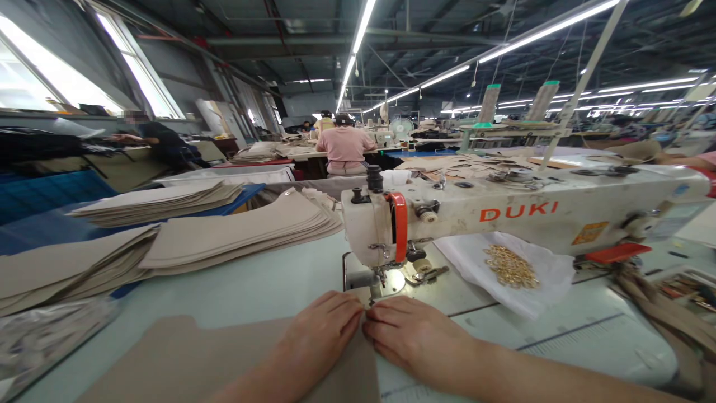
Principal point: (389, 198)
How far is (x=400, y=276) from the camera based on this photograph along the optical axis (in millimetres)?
313

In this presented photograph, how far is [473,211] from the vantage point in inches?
7.90

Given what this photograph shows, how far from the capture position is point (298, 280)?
31.3 centimetres

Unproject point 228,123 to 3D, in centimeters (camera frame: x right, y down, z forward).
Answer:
(-415.3, -256.5, 464.3)

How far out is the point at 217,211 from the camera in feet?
1.83

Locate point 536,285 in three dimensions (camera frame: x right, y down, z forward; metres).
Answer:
(0.237, 0.186, 0.289)

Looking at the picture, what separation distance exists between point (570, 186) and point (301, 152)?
6.374 feet

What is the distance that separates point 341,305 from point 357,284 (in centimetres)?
8.7

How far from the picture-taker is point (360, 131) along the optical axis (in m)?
1.57

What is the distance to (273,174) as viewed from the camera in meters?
1.17

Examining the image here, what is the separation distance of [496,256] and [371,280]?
0.808 ft

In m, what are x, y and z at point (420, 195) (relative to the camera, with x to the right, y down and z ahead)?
(0.034, -0.005, 0.197)

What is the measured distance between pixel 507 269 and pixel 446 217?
0.24m

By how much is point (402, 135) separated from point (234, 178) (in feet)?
6.24

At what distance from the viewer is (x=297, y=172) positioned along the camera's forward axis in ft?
5.13

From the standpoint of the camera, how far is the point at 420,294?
11.05 inches

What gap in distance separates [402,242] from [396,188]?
0.289 feet

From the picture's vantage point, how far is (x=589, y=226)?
0.26m
